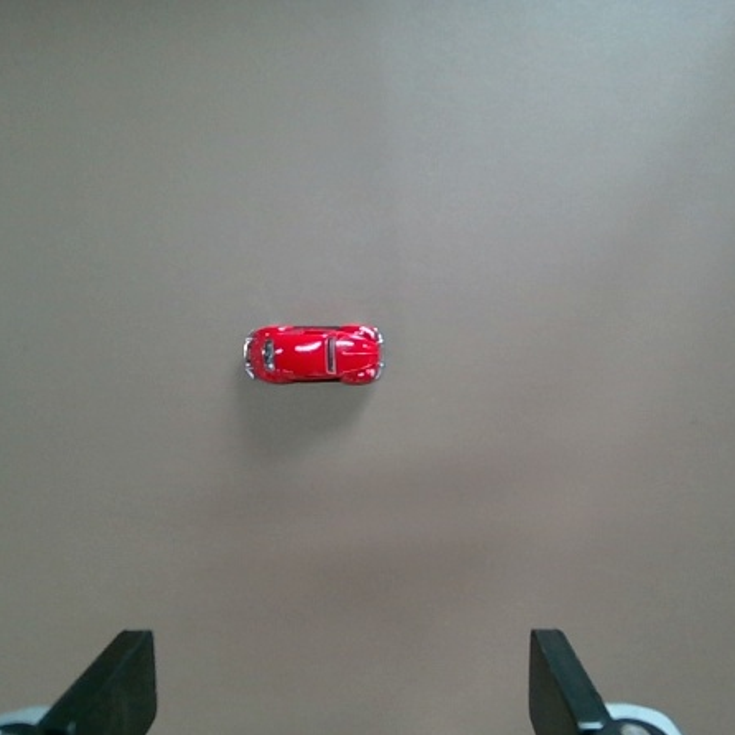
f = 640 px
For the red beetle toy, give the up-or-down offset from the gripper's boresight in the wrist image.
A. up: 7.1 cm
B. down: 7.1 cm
A
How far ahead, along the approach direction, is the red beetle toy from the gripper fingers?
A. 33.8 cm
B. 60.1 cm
A
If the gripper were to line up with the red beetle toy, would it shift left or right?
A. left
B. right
A
